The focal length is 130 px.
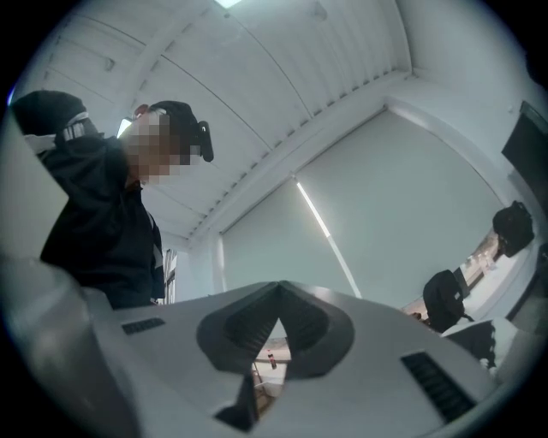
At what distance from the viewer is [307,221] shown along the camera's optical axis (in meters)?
1.290

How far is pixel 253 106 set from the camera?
1.115 m

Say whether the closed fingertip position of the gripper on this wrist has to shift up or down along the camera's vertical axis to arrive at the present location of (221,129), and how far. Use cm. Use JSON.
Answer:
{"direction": "up", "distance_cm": 96.1}

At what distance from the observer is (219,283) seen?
1.523 metres

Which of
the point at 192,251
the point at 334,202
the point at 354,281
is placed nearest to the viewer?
the point at 354,281

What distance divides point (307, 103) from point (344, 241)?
1.637 meters

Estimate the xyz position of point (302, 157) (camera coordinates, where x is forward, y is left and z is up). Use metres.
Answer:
(1.533, -0.323, 0.750)

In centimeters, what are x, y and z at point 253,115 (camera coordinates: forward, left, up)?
(119.2, 25.3, 110.8)

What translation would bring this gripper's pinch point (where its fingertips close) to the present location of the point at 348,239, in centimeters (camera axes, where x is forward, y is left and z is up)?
(91.4, -62.4, -14.3)

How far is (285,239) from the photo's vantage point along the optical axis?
1344mm

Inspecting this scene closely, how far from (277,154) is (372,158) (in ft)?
3.532

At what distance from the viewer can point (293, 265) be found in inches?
47.01

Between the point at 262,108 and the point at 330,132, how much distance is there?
86.8cm

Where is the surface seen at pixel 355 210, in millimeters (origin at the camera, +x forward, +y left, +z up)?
(1073, -716, 66)

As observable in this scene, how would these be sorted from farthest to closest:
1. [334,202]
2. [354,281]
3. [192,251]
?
1. [192,251]
2. [334,202]
3. [354,281]

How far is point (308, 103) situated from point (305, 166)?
803 millimetres

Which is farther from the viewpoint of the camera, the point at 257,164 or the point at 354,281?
the point at 257,164

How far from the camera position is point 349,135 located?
1.353 meters

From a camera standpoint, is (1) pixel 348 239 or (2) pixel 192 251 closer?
(1) pixel 348 239

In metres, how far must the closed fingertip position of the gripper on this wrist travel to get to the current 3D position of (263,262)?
1.358

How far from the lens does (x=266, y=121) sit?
130.2 cm

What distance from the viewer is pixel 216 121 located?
1055mm

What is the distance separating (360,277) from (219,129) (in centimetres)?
187.9

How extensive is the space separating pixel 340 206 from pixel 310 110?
50.02 inches

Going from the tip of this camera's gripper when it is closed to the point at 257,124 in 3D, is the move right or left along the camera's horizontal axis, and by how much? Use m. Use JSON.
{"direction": "left", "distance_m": 0.218}

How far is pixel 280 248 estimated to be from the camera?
1.336 meters

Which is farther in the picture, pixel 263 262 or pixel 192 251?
pixel 192 251
